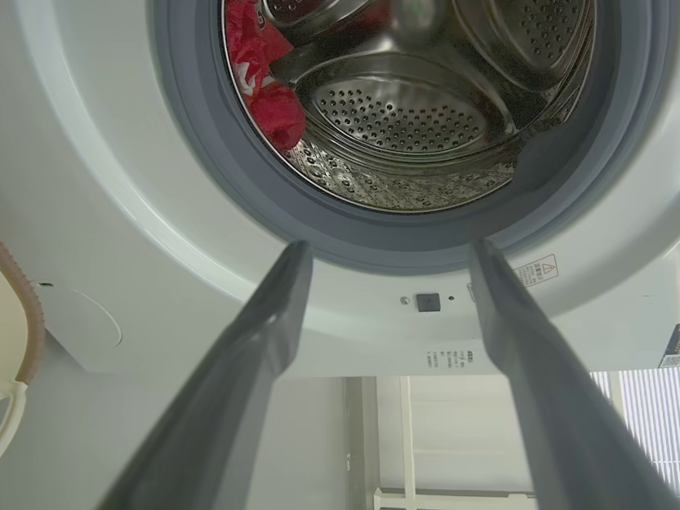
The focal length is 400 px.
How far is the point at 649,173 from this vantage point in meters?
0.26

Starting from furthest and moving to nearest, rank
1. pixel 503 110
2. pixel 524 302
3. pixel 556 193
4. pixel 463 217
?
pixel 503 110, pixel 463 217, pixel 556 193, pixel 524 302

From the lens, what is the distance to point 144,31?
285 millimetres

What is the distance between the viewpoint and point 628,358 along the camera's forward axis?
0.35 meters

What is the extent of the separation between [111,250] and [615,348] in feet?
1.58

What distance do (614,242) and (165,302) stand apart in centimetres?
42.3

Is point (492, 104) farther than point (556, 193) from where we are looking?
Yes

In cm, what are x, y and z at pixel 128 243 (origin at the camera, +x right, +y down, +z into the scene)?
(-18.9, -1.1, 39.0)

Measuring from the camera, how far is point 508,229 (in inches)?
12.48

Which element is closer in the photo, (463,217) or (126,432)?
(463,217)

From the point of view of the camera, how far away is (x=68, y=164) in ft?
1.14

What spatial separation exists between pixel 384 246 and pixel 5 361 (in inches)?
13.32

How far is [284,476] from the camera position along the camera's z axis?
1137 millimetres

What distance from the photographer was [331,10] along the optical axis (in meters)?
0.62

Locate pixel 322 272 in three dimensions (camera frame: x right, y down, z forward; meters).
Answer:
(-0.015, 0.016, 0.390)

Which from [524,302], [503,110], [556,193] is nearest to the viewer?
[524,302]

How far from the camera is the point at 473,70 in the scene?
0.62 meters

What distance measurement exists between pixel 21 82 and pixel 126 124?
2.80 inches

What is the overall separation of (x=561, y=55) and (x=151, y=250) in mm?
604

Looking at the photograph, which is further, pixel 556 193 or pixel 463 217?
pixel 463 217

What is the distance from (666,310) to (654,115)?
0.582ft

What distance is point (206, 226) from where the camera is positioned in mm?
384

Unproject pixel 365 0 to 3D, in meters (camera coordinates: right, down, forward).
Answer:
(0.038, -0.401, 0.600)
